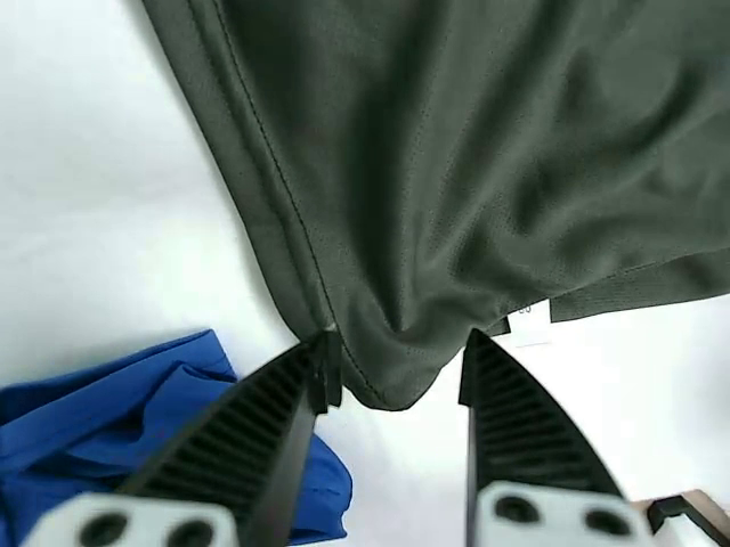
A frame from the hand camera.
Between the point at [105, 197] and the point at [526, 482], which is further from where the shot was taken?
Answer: It would be the point at [105, 197].
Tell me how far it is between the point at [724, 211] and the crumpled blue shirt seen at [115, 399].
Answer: The distance is about 23.0cm.
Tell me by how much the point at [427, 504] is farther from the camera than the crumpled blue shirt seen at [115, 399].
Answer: 5.4cm, approximately.
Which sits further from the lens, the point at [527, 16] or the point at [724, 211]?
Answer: The point at [724, 211] is the farther one.
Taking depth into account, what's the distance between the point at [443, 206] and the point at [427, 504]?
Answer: That's roughly 14.7cm.
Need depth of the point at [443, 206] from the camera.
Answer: About 17.8cm from the camera.
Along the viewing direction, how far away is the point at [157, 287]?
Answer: About 18.8cm.
